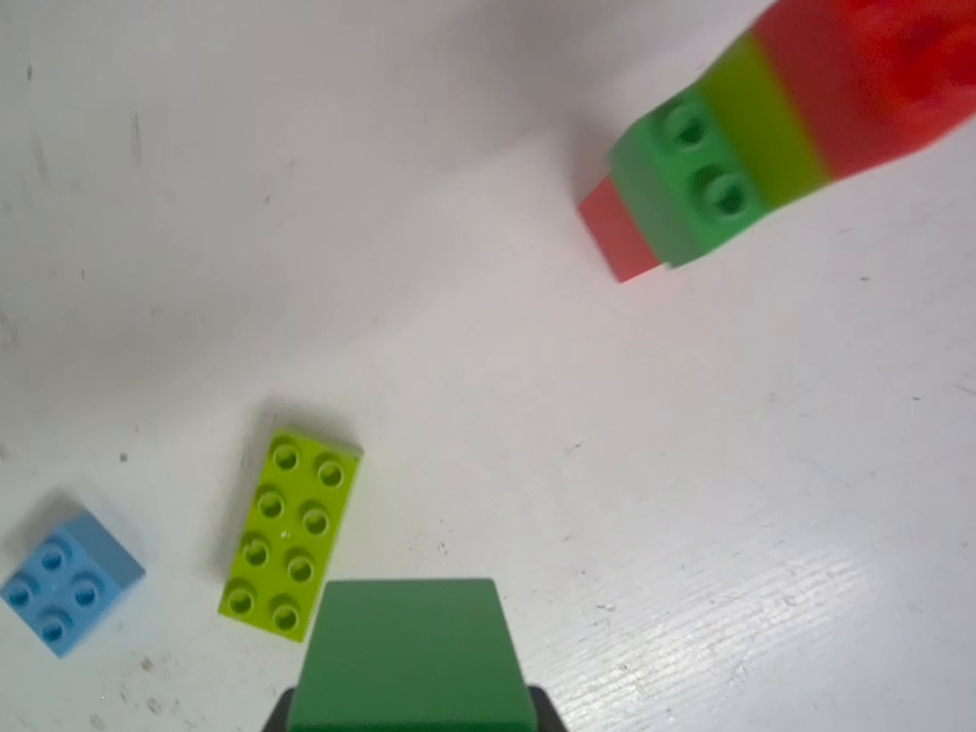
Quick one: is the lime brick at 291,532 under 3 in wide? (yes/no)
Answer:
Yes.
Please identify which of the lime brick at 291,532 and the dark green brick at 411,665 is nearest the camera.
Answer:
Pretty sure it's the dark green brick.
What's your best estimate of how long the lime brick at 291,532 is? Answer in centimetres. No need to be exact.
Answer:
around 6 cm
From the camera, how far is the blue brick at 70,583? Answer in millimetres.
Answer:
206 mm, roughly.
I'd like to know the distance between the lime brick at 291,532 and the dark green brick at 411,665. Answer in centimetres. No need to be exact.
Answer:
I get 13 cm.
